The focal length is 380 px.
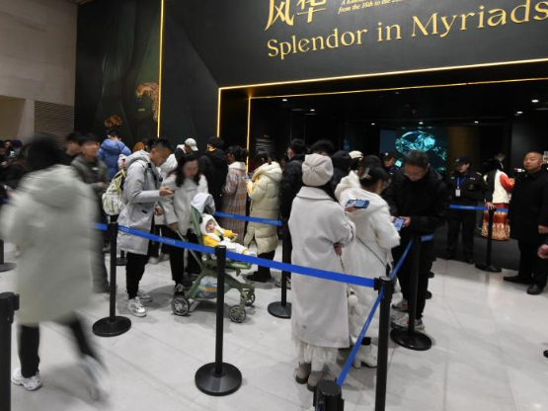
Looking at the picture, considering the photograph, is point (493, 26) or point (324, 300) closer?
point (324, 300)

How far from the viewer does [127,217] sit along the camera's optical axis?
11.3 ft

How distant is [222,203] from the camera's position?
5.14 m

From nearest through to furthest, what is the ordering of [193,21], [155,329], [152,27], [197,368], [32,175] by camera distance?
[32,175], [197,368], [155,329], [193,21], [152,27]

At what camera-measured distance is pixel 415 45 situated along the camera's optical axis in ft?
18.2

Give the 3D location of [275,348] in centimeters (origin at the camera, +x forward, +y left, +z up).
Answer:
(304, -1, -116)

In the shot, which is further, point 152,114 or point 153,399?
point 152,114

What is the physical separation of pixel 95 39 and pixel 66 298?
39.3 ft

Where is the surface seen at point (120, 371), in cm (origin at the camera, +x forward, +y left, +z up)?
(258, 107, -117)

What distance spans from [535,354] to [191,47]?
7.35 m

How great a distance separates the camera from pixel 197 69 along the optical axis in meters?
7.51

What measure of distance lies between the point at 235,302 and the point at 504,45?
4.71 m

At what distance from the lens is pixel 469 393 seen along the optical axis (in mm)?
2552

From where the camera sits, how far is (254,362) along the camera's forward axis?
2.81 meters

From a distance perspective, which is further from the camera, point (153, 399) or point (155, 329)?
point (155, 329)

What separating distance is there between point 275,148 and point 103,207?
5.55 meters

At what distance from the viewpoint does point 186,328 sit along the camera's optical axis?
3316 mm

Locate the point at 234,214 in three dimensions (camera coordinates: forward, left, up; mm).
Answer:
(4616, 491, -117)

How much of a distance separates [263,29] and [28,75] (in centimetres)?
846

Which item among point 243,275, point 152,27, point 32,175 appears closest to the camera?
point 32,175

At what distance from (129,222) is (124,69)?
8916mm

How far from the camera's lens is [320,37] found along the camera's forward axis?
6.26m

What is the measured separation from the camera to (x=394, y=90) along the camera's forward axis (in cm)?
664
